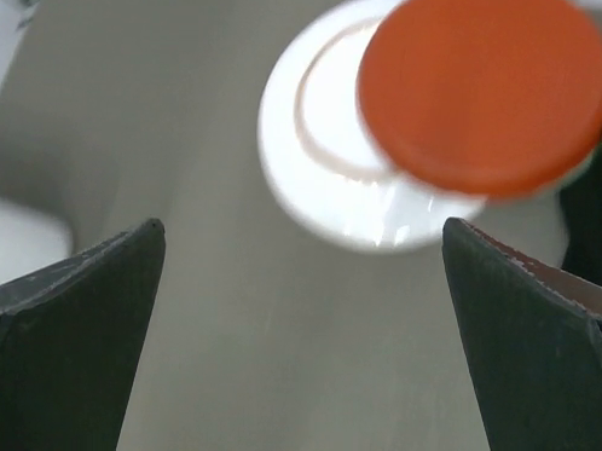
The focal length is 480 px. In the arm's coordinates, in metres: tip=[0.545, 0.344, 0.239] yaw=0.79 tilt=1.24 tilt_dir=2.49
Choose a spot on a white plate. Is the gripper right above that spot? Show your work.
White plate: at (329, 175)
Spot straight below the gripper: (405, 289)
Gap right in the picture ≈ -0.048 m
Gap up in the picture ≈ 0.082 m
Picture right, in the arm's axes = (cos(yaw), sin(yaw)) = (cos(0.79), sin(0.79)) = (0.704, 0.710)
Picture up, in the arm's axes = (-sin(yaw), cos(yaw)) = (-0.710, 0.704)
Move = gap right × picture right + gap up × picture up = -0.048 × (0.704, 0.710) + 0.082 × (-0.710, 0.704) = (-0.092, 0.024) m
Goal = tip + move = (0.545, 0.344) + (-0.092, 0.024) = (0.453, 0.368) m
Distance to move = √((-0.092)² + 0.024²) = 0.095 m
Lined up (within 0.02 m)? 0.095 ≥ 0.02, so no
